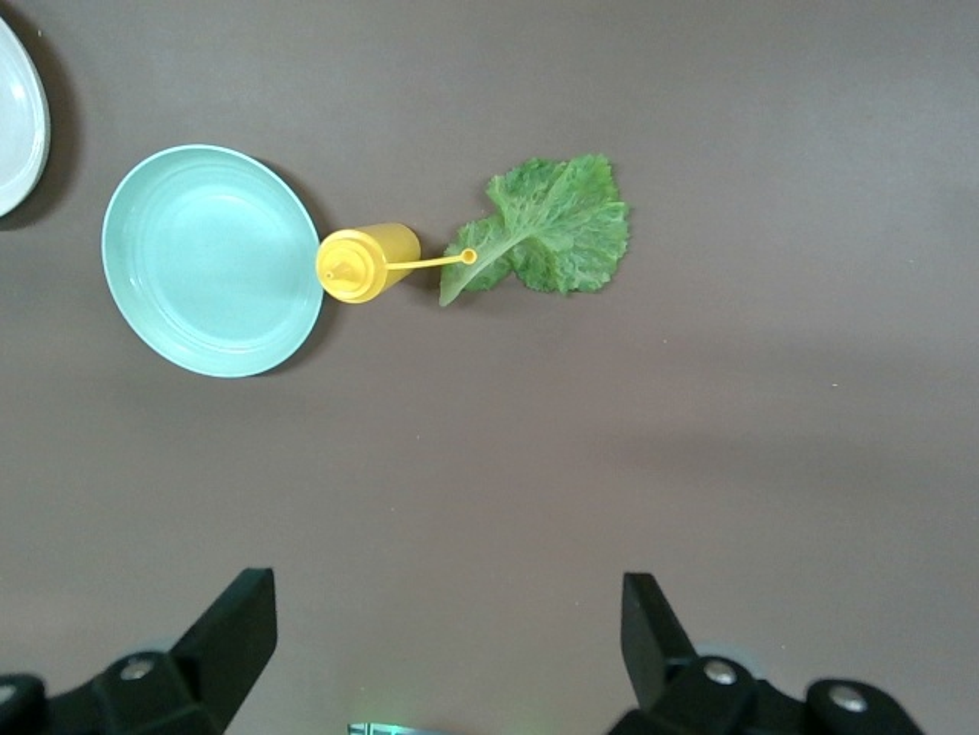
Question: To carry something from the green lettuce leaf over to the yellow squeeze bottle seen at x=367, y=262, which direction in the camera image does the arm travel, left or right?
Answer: left

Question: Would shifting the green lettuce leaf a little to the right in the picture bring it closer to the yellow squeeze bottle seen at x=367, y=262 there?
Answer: no

